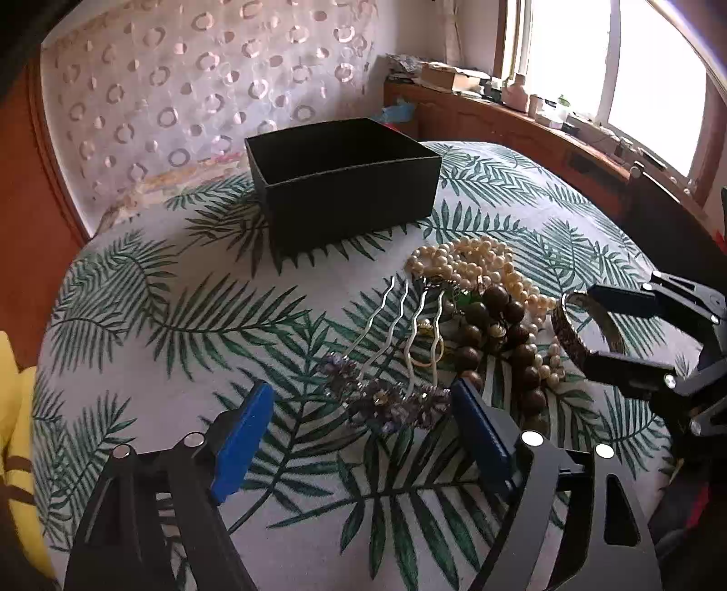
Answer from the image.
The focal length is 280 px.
**Question:** Compute the depth of pixel x=181, y=195 in camera coordinates.
(A) 25.9 centimeters
(B) 36.8 centimeters
**Answer:** (A) 25.9 centimeters

**Question:** From where this photo was taken, how far away is pixel x=284, y=162?
(A) 40.9 centimeters
(B) 23.6 centimeters
(C) 122.8 centimeters
(D) 70.9 centimeters
**Answer:** (B) 23.6 centimeters

**Question:** Find the distance between pixel x=469, y=310 and the camera.
(A) 9.6 centimeters
(B) 14.4 centimeters
**Answer:** (B) 14.4 centimeters

**Question:** I'm wondering how far pixel x=463, y=127 is from pixel x=526, y=358.
(A) 102.9 centimeters
(B) 166.2 centimeters
**Answer:** (B) 166.2 centimeters

**Question:** Tell me if pixel x=407, y=307 is beyond 10 centimeters from the camera.
(A) No
(B) Yes
**Answer:** (B) Yes

**Question:** Report the depth value at pixel x=463, y=127.
(A) 257.7 centimeters
(B) 64.7 centimeters
(C) 32.4 centimeters
(D) 129.1 centimeters
**Answer:** (D) 129.1 centimeters

**Question:** Work out how far pixel x=505, y=393 is from pixel x=181, y=195.
(A) 22.2 centimeters
(B) 59.3 centimeters
(C) 96.9 centimeters
(D) 36.3 centimeters
**Answer:** (D) 36.3 centimeters

**Question:** Could you work out the distance between pixel x=407, y=307 and pixel x=469, y=310?
(A) 16.5 centimeters
(B) 7.8 centimeters
(C) 3.7 centimeters
**Answer:** (C) 3.7 centimeters

